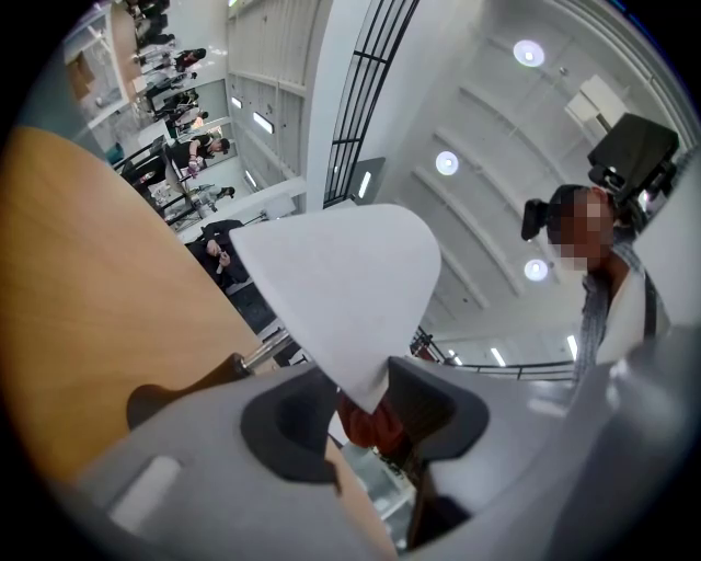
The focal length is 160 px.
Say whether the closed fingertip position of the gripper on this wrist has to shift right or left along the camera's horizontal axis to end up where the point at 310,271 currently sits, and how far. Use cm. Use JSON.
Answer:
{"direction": "left", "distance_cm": 3.5}

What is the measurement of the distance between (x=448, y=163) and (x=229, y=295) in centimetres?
485.1

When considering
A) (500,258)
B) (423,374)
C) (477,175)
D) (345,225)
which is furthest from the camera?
(500,258)

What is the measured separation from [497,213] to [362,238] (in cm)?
430.8

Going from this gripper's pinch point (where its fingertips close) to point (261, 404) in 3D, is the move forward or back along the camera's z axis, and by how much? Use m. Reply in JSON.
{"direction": "back", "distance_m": 0.061}

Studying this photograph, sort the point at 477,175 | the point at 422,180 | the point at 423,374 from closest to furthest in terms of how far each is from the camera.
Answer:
the point at 423,374, the point at 477,175, the point at 422,180

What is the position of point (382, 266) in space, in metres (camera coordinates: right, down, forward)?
(0.020, -0.009, 0.123)

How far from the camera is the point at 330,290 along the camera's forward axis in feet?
0.334

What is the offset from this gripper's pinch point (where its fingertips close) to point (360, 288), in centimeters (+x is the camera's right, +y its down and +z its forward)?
(-0.5, -4.7, 0.0)

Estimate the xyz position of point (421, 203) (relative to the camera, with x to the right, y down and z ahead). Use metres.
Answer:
(1.809, -2.115, 4.202)

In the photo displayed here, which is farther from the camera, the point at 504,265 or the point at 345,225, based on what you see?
the point at 504,265

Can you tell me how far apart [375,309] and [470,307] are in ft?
18.950

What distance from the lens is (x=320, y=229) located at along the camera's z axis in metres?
0.112

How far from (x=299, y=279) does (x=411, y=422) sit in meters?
0.112

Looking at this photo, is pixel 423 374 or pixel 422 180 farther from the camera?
pixel 422 180

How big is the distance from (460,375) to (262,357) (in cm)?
15.4

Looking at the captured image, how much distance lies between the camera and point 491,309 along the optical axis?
403.0 centimetres

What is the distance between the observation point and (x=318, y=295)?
0.098 meters

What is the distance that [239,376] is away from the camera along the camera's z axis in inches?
4.49

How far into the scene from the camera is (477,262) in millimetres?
3850

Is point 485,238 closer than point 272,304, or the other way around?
point 272,304

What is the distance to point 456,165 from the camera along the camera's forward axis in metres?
2.915

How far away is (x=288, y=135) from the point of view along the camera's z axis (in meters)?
2.270

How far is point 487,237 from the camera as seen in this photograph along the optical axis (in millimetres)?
3257

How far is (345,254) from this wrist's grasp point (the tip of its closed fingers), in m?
0.072

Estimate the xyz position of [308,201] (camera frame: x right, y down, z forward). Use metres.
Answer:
(-0.948, -1.537, 3.008)

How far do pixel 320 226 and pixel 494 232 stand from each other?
4.506 meters
